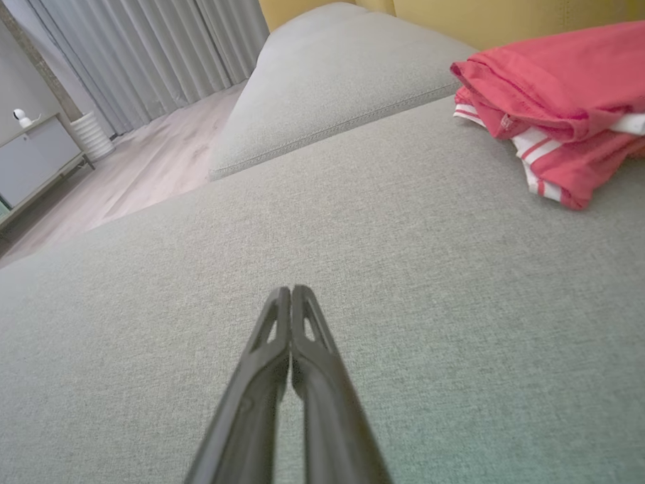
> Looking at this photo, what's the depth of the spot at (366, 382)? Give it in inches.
6.9 inches
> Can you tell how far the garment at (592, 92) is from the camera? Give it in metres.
0.223 metres
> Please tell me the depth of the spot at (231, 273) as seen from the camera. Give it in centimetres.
26.5 centimetres
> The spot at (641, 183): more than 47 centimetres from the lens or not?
No
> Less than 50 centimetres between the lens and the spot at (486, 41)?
No
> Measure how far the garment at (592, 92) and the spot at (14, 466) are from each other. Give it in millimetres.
432 millimetres
